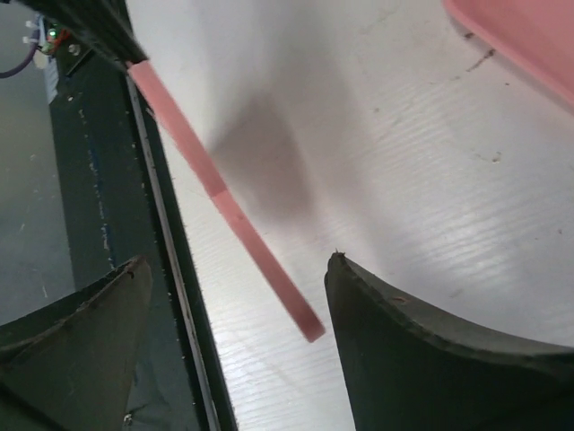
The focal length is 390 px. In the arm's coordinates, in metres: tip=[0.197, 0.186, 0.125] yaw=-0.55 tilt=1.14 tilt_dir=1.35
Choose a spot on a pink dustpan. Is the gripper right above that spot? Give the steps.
Pink dustpan: pixel (555, 35)
Spot straight below the gripper: (345, 270)
Gap right in the picture: about 0.115 m
Gap up in the picture: about 0.114 m
Picture right, in the arm's axes = (cos(yaw), sin(yaw)) = (cos(-0.55), sin(-0.55)) = (0.853, -0.523)
Picture up, in the arm's axes = (-sin(yaw), cos(yaw)) = (0.523, 0.853)
Move = gap right * picture right + gap up * picture up = 0.115 * (0.853, -0.523) + 0.114 * (0.523, 0.853) = (0.158, 0.037) m
New position = tip + move = (0.197, 0.186) + (0.158, 0.037) = (0.355, 0.223) m
Length of the move = sqrt(0.158^2 + 0.037^2) = 0.162 m
Lined up (within 0.02 m)? 0.162 >= 0.02, so no
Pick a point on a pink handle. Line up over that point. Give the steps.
Pink handle: pixel (169, 116)
Spot straight below the gripper: (345, 270)
Gap right in the picture: about -0.035 m
Gap up in the picture: about 0.069 m
Picture right, in the arm's axes = (cos(yaw), sin(yaw)) = (cos(-0.55), sin(-0.55)) = (0.853, -0.523)
Picture up, in the arm's axes = (-sin(yaw), cos(yaw)) = (0.523, 0.853)
Move = gap right * picture right + gap up * picture up = -0.035 * (0.853, -0.523) + 0.069 * (0.523, 0.853) = (0.006, 0.077) m
New position = tip + move = (0.197, 0.186) + (0.006, 0.077) = (0.203, 0.263) m
Length of the move = sqrt(0.006^2 + 0.077^2) = 0.077 m
Lined up already (within 0.02 m)? 0.077 >= 0.02, so no
